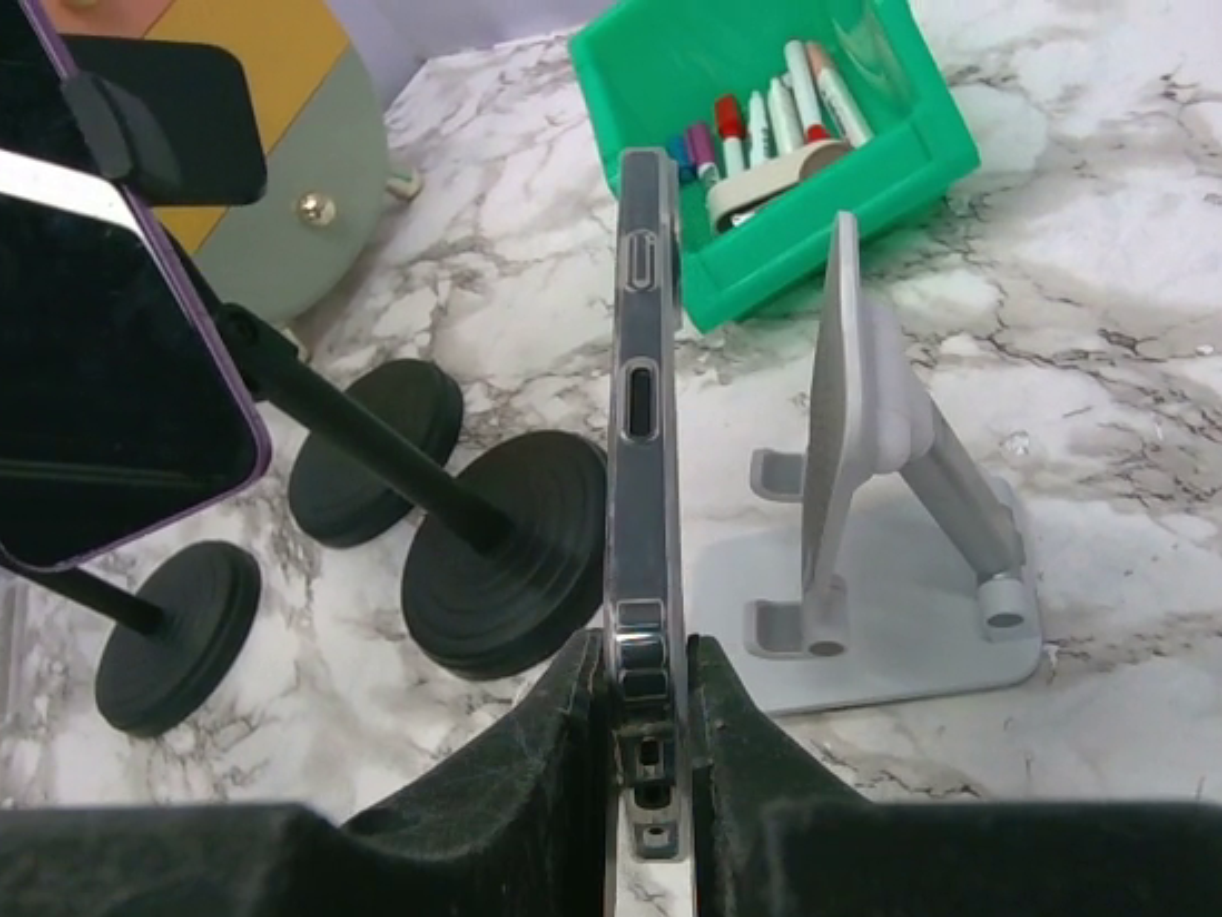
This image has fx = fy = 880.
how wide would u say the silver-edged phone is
The silver-edged phone is approximately 1.0 centimeters in width.
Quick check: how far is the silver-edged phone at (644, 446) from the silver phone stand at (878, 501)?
The 3D distance between the silver-edged phone and the silver phone stand comes to 17.4 centimeters.
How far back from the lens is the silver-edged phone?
The camera sees the silver-edged phone at a depth of 13.5 centimeters.
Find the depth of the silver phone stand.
The silver phone stand appears at a camera distance of 29.4 centimeters.
